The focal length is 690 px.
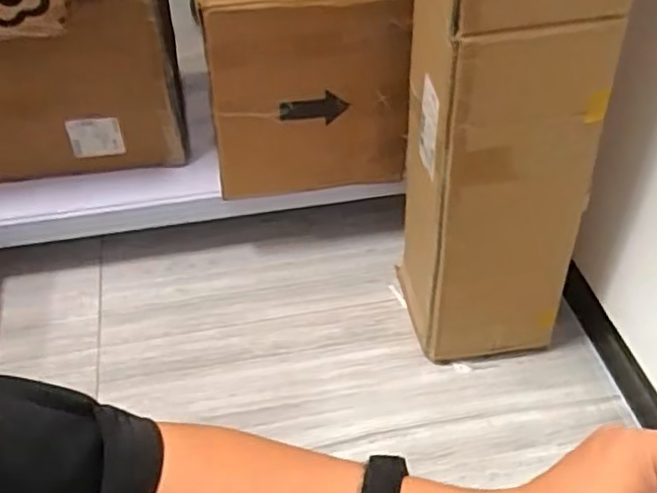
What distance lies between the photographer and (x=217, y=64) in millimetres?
944

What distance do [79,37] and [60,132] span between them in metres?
0.166

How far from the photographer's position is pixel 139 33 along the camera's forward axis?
3.369 ft

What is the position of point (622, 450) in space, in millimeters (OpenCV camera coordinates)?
(141, 98, 324)

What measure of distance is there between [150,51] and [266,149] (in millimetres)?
229

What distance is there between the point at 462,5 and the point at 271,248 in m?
0.649

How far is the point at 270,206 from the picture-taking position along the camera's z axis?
1.156 meters

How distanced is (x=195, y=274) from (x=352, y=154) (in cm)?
34.2

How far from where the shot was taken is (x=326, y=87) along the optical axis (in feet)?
3.288

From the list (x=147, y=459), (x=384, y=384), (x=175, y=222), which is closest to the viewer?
(x=147, y=459)

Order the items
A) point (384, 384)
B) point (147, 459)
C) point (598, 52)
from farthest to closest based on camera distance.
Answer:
point (384, 384)
point (598, 52)
point (147, 459)

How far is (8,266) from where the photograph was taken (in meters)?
1.151

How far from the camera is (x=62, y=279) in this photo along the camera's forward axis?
3.827 ft

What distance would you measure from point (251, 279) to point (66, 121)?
386 mm

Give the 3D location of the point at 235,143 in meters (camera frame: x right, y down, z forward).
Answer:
(-0.141, -0.157, 1.052)

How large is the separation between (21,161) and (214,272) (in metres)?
0.351

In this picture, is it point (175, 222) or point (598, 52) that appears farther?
point (175, 222)

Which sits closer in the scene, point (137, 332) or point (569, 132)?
point (569, 132)

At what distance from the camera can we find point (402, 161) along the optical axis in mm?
1110

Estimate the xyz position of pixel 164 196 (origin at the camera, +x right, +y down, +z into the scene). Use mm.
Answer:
(-268, -82, 1138)

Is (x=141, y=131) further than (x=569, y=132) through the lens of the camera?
Yes

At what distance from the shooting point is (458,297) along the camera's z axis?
99.0 centimetres

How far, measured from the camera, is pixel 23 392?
0.364m
